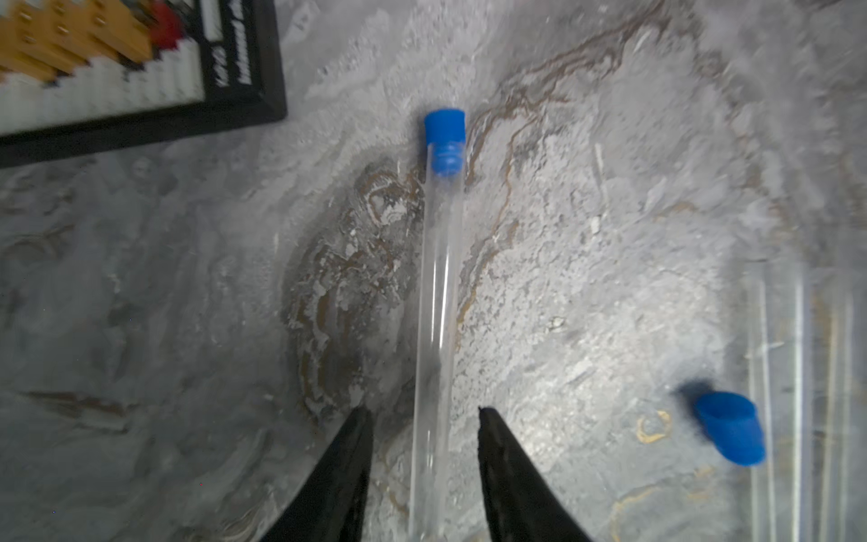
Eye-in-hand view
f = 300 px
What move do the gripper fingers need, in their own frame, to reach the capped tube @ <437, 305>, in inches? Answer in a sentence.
The move that takes the tool tip to the capped tube @ <437, 305>, in its own frame, is 0.1 inches to the right, 0.6 inches up and 1.6 inches forward.
